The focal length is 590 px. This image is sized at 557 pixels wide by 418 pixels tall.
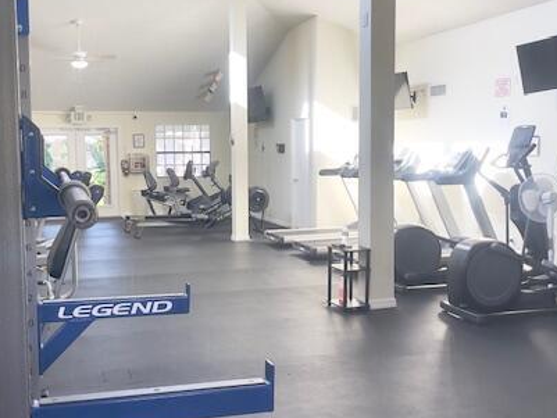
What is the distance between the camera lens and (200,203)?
10.8 meters

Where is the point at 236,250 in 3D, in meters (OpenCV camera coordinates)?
(-0.59, 0.58, 8.22)

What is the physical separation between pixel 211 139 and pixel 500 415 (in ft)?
34.7

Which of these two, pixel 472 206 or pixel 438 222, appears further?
pixel 438 222

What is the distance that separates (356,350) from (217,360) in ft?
3.13

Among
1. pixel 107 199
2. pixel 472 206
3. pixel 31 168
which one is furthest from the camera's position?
pixel 107 199

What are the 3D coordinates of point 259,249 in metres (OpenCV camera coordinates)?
(-0.29, 0.57, 8.33)

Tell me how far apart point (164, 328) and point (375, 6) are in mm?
3131

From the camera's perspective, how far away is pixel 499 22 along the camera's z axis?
7013mm

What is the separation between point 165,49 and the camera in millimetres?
10280

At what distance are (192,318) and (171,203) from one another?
22.0 feet

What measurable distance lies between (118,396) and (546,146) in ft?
19.7

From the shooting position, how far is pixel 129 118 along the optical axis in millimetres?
12088

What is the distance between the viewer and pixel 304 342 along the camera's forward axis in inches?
167

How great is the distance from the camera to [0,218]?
125cm

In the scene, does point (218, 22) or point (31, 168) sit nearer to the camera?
point (31, 168)

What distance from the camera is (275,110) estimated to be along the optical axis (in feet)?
36.2

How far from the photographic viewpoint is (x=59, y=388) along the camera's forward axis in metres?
3.34

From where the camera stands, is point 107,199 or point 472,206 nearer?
point 472,206

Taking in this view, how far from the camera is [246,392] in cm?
157

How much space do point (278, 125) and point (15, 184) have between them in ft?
32.2

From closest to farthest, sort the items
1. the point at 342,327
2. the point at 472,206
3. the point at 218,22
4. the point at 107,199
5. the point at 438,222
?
1. the point at 342,327
2. the point at 472,206
3. the point at 438,222
4. the point at 218,22
5. the point at 107,199

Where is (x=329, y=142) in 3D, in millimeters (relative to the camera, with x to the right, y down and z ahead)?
(796, -1055, 9434)
